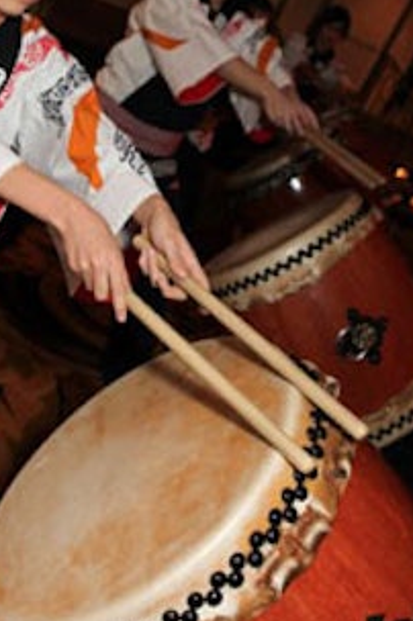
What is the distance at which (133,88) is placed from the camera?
103 inches

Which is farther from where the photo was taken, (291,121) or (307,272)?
(291,121)

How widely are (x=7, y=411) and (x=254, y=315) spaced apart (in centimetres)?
99

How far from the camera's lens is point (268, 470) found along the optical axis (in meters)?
1.14

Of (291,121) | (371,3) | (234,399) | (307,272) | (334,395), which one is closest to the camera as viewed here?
(234,399)

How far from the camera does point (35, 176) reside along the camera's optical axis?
1.26 meters

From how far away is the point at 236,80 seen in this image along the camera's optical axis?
248 cm

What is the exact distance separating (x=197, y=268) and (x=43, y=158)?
0.43 meters

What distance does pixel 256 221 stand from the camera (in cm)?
273

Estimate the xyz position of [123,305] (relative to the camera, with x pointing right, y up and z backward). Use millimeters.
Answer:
(-117, 8, -1236)

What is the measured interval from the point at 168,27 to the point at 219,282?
882mm

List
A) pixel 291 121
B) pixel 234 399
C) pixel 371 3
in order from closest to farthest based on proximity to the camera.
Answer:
1. pixel 234 399
2. pixel 291 121
3. pixel 371 3

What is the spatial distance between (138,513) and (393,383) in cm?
117

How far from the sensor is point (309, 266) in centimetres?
200

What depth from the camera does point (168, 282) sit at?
4.83 feet

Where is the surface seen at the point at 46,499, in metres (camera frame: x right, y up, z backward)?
(-0.22, -0.26, -1.26)

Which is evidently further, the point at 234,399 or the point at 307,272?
the point at 307,272

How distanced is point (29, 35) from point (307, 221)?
32.5 inches

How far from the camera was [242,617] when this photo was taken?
3.57 feet

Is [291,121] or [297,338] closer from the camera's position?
[297,338]

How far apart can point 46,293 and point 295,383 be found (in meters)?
2.35

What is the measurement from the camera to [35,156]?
65.3 inches

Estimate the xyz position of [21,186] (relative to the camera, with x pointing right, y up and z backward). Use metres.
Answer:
(-0.27, 0.18, -1.25)
